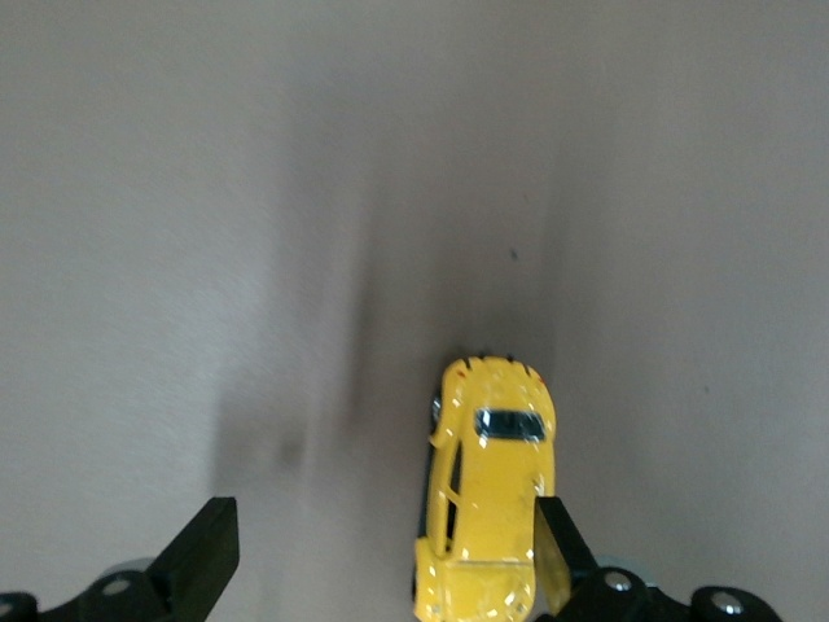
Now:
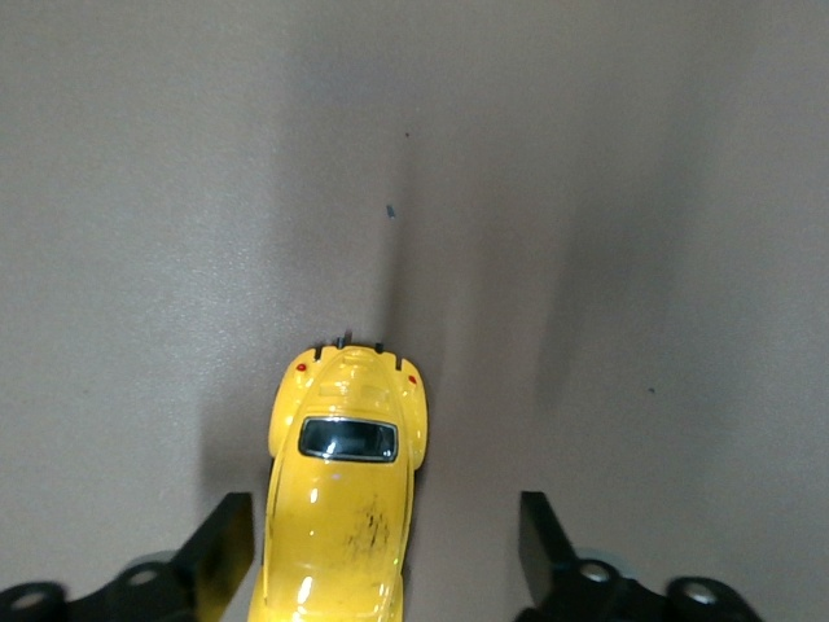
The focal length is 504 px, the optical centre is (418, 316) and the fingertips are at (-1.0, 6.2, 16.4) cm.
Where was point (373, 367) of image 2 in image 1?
[513, 373]
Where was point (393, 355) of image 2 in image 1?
[521, 364]
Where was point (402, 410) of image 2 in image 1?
[538, 403]
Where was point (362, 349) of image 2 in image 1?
[499, 359]
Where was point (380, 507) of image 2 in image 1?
[539, 474]
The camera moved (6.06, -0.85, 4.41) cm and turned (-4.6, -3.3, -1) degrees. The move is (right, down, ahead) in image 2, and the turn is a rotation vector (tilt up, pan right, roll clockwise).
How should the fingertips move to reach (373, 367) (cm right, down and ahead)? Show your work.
Same point in image 1: (513, 373)
Lens distortion: small
With the camera's turn undone = (513, 373) rotated by (4.6, 3.3, 1) degrees = (542, 335)
Parallax in x = 542 - 373 = 169 px
Pixels from centre = 542 - 418 = 124 px
Depth = (focal length * move right - pixels from centre * move ahead) / parallax = (504 * 6.06 - 124 * 4.41) / 169 = (3054.24 - 546.84) / 169 = 2507.4 / 169 = 14.8 cm
Right of the camera = (x - centre x) * depth / focal length = (373 - 418) * 14.8 / 504 = -1.3 cm
Down from the camera = (y - centre y) * depth / focal length = (367 - 316) * 14.8 / 504 = 1.5 cm
Offset = (right, down, depth) - fingertips = (-1.3, 1.5, 14.8) - (-1.0, 6.2, 16.4) = (-0.3, -4.7, -1.6) cm
Between the fingers? no
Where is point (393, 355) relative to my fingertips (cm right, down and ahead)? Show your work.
Same point in image 1: (521, 364)
Lens distortion: small
With the camera's turn undone = (521, 364) rotated by (4.6, 3.3, 1) degrees = (551, 326)
Parallax in x = 551 - 393 = 158 px
Pixels from centre = 551 - 418 = 133 px
Depth = (focal length * move right - pixels from centre * move ahead) / parallax = (504 * 6.06 - 133 * 4.41) / 158 = (3054.24 - 586.53) / 158 = 2467.71 / 158 = 15.6 cm
Right of the camera = (x - centre x) * depth / focal length = (393 - 418) * 15.6 / 504 = -0.8 cm
Down from the camera = (y - centre y) * depth / focal length = (355 - 316) * 15.6 / 504 = 1.2 cm
Offset = (right, down, depth) - fingertips = (-0.8, 1.2, 15.6) - (-1.0, 6.2, 16.4) = (0.2, -5.0, -0.8) cm
Between the fingers? no
